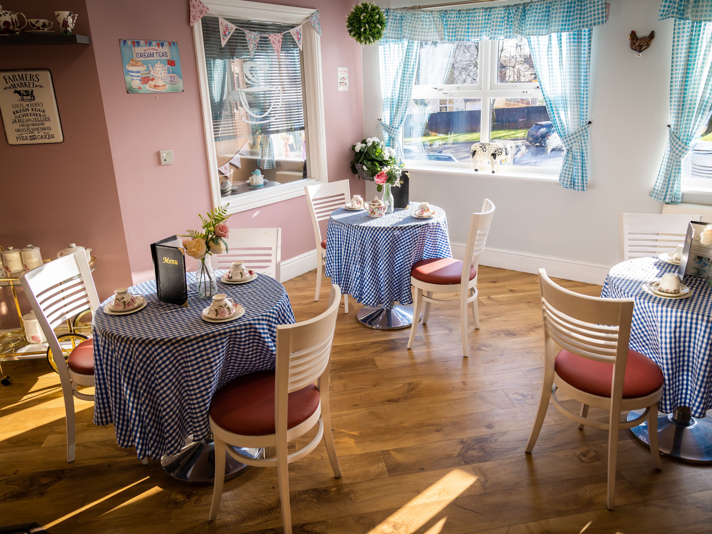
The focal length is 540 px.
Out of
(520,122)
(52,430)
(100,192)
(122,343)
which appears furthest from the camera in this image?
(520,122)

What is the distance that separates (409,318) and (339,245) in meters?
0.76

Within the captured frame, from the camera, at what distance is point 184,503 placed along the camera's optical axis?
228 cm

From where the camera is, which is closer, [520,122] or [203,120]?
[203,120]

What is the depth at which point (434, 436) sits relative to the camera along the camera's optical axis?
264 centimetres

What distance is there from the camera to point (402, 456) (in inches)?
98.7

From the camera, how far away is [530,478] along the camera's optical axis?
2324mm

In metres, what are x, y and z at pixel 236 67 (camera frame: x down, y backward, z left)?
(-1.55, -4.23, 0.93)

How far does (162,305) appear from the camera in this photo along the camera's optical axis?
93.9 inches

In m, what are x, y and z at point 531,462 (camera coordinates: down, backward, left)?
(0.89, -2.42, -0.80)

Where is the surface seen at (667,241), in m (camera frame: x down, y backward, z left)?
(-0.15, -3.02, -1.77)

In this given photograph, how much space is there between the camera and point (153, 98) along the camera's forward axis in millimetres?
3595

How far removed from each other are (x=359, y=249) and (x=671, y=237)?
186 cm

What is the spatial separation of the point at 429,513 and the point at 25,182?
3.08 meters

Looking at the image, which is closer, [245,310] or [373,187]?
[245,310]

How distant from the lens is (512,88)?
4538mm

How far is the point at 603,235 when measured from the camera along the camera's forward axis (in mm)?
4309

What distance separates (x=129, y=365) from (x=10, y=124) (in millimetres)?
2109

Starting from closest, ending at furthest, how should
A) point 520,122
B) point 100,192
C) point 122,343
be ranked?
point 122,343, point 100,192, point 520,122

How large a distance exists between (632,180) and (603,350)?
2.58m

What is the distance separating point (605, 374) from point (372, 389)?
1316 millimetres

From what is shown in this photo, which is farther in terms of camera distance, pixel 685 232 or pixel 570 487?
pixel 685 232

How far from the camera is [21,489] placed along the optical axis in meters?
2.42
